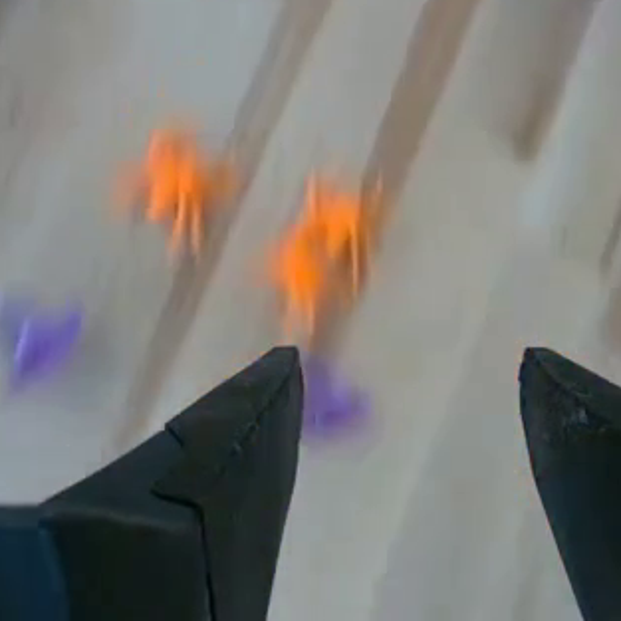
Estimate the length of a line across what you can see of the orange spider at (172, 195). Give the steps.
Real size ~ 2.2 cm
Edge pixels: (152, 219), (206, 158)
Size in pixels = sqrt((206 - 152)**2 + (219 - 158)**2) = 81 px
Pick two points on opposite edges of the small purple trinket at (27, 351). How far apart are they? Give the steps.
Real size ~ 2.1 cm
Edge pixels: (22, 387), (35, 304)
Size in pixels = sqrt((35 - 22)**2 + (387 - 304)**2) = 84 px
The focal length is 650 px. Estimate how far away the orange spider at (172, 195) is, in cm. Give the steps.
Depth = focal length * real size / size in pixels = 650 * 2.2 / 81 = 17.7 cm
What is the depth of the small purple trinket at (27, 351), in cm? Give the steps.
Depth = focal length * real size / size in pixels = 650 * 2.1 / 84 = 16.2 cm
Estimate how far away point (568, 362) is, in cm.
9.8
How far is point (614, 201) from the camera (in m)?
0.236
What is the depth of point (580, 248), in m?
0.231
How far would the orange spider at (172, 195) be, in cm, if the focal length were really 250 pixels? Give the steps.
Depth = focal length * real size / size in pixels = 250 * 2.2 / 81 = 6.8 cm
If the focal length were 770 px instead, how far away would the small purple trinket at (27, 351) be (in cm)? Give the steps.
Depth = focal length * real size / size in pixels = 770 * 2.1 / 84 = 19.2 cm
